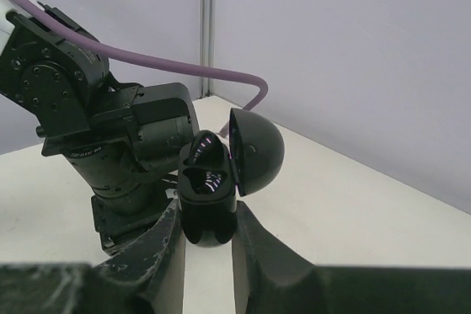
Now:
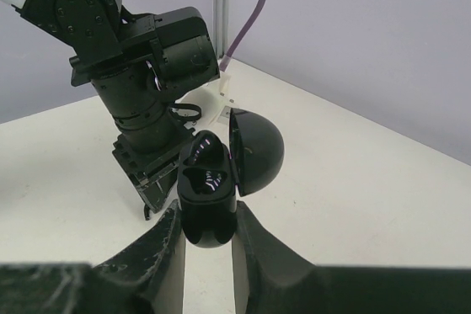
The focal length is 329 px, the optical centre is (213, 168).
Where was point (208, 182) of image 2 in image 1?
moved
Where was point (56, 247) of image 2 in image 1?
hidden
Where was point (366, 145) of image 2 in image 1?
[344, 180]
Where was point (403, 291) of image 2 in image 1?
on the gripper
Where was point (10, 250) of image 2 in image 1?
out of view
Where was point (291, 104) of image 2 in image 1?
hidden
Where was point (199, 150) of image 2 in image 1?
moved
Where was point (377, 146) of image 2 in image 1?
[354, 180]
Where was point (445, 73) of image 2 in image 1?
[411, 115]
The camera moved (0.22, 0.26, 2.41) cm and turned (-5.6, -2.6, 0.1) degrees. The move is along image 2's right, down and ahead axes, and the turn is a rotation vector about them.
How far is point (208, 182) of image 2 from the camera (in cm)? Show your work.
Same point in image 1: it moved, so can't triangulate
Estimated depth ≈ 11.5 cm
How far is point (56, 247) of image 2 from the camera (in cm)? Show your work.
Same point in image 1: hidden, so can't triangulate
Estimated depth ≈ 39.5 cm
